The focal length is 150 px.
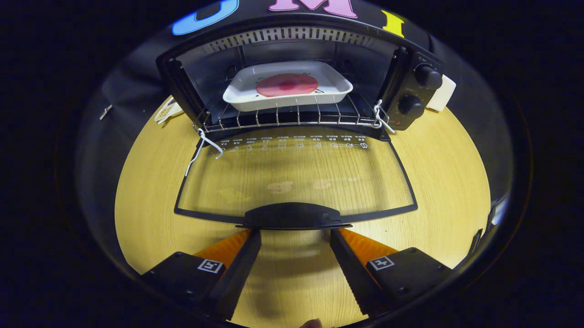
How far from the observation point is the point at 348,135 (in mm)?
211

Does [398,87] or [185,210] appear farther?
[185,210]

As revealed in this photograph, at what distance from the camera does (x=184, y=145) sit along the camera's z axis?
0.210 m

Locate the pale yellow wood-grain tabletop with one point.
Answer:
[447,164]

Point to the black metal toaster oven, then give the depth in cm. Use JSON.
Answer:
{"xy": [292, 82], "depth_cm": 16.1}

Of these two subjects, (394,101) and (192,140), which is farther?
(192,140)

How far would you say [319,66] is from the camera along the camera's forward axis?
186 millimetres

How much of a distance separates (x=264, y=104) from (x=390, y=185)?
19.5 cm

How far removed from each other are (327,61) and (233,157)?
28.2cm

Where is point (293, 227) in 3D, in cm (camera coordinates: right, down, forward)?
(-0.2, 5.5, 11.5)

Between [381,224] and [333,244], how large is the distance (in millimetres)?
75

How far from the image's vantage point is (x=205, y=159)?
0.643 ft

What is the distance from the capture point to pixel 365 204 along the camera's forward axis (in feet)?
0.534

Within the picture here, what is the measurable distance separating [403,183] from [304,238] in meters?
0.164

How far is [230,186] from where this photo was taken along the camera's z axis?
6.96 inches

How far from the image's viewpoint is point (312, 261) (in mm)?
133

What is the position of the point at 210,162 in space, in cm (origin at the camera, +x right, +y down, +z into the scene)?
(-12.5, -1.3, 19.4)

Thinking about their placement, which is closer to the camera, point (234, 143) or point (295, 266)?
point (295, 266)

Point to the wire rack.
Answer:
[292,119]

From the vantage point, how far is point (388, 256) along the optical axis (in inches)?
2.56
